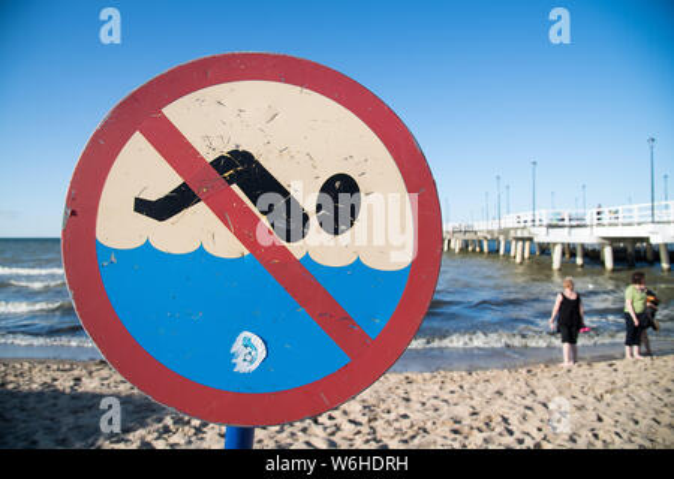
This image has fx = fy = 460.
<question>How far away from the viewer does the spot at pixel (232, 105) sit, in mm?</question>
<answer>That's 765 millimeters.</answer>
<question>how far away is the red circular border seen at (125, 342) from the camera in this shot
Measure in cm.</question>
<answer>Approximately 73 centimeters.</answer>
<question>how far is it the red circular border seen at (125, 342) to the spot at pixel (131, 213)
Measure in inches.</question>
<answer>Around 8 inches.</answer>
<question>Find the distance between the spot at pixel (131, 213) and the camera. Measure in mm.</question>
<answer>About 749 millimeters.</answer>
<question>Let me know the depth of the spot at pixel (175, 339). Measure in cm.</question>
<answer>Estimated at 73 centimeters.</answer>
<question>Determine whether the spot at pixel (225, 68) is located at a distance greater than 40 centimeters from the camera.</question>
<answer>Yes</answer>
